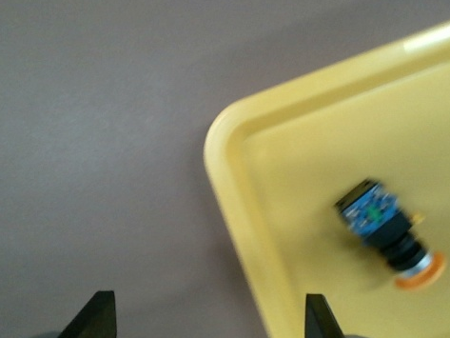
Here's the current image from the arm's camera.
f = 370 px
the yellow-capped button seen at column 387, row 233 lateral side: Right
